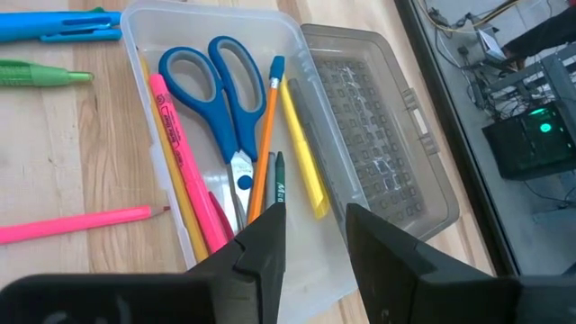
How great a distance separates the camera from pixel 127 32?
17.3cm

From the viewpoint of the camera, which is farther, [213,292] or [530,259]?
[530,259]

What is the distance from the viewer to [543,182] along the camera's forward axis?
2.516 metres

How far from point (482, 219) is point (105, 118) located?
0.411 metres

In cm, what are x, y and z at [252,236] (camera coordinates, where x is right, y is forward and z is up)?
(-0.9, 7.7, -1.9)

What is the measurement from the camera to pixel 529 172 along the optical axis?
7.264ft

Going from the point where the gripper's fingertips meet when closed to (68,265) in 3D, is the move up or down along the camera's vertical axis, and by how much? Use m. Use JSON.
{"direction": "down", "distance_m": 0.034}

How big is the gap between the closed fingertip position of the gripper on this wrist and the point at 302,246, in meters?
0.119

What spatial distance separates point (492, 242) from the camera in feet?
1.167

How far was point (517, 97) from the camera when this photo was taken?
2.628 metres

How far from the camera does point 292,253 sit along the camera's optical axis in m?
0.215

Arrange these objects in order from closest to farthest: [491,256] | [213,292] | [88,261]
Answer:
1. [213,292]
2. [88,261]
3. [491,256]

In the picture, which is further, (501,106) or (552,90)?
(501,106)

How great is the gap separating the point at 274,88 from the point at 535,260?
9.118ft

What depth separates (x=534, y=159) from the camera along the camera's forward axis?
85.43 inches

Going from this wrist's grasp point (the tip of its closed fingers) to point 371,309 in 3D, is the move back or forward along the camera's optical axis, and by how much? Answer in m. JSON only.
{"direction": "back", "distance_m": 0.026}

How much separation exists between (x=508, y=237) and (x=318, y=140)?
29.0cm

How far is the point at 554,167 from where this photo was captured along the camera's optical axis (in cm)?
210.1

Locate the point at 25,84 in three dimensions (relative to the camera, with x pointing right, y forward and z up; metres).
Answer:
(-0.148, 0.163, 0.045)

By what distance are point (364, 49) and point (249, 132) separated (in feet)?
0.642

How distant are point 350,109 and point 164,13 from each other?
187 millimetres

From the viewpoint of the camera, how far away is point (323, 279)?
0.218 meters

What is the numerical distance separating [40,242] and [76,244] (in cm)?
1.5

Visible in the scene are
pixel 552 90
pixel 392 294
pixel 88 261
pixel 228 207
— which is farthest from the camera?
pixel 552 90

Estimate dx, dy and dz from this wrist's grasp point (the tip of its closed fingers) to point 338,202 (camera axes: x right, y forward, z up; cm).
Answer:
(2.9, 12.3, -1.1)

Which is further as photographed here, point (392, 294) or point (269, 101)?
point (269, 101)

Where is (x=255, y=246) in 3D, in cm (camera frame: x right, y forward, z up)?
(-0.8, 7.1, -2.0)
